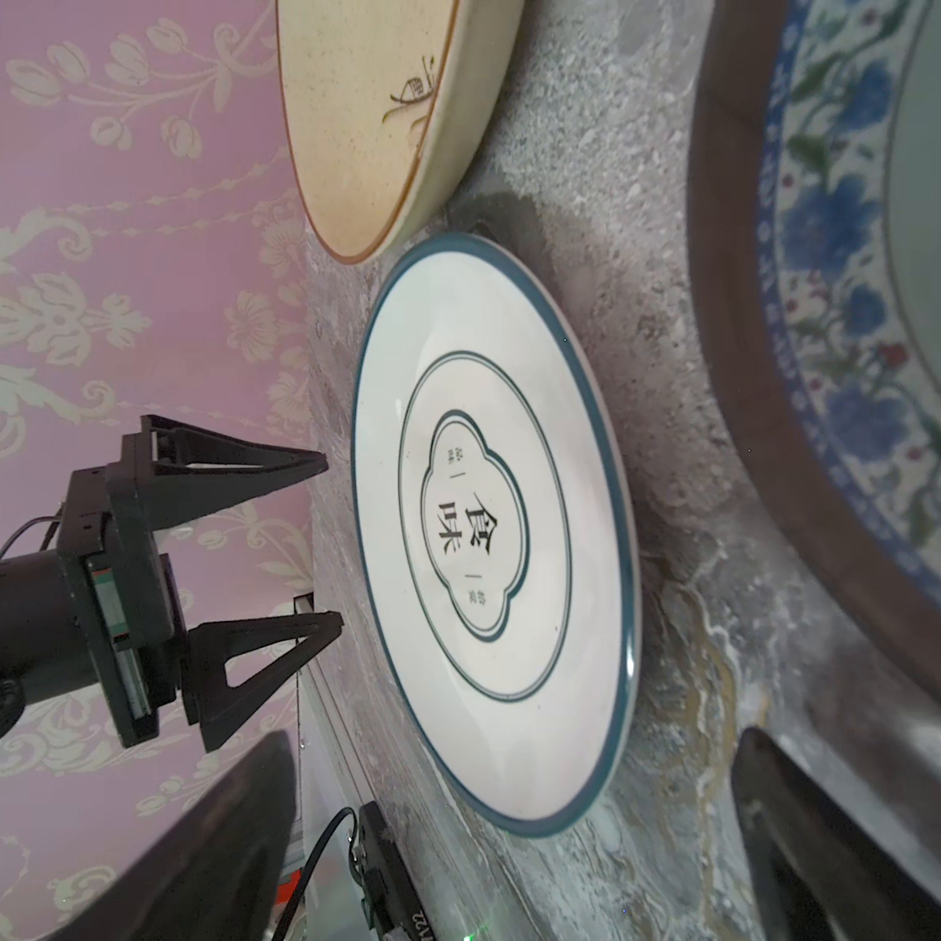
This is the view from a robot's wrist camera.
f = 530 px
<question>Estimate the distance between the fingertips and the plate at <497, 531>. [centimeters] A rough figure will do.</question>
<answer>Distance is 9 centimeters.</answer>
